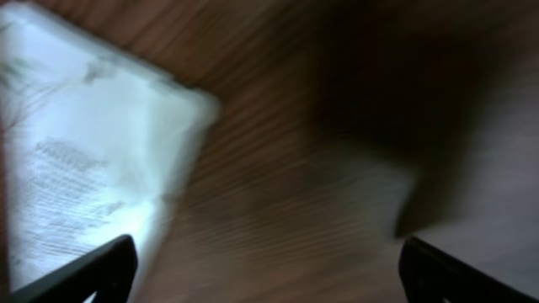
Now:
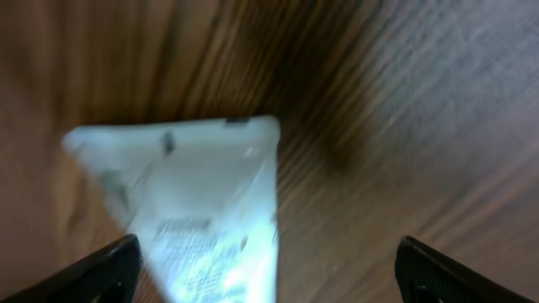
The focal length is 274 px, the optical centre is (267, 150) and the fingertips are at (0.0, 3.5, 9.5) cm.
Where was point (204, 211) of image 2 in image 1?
[97, 151]
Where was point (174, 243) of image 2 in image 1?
[47, 168]
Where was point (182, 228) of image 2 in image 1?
[62, 157]
